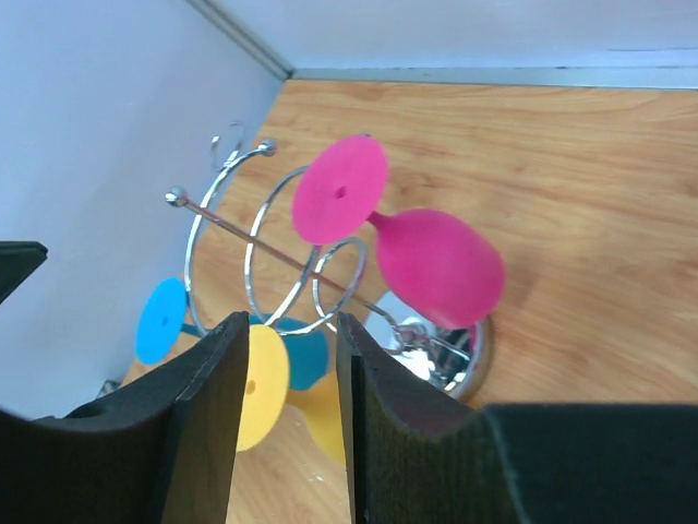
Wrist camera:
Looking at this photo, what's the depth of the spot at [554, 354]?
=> 0.412 m.
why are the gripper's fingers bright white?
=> they aren't, they're black
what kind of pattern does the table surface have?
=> light brown wood grain
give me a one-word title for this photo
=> glassware
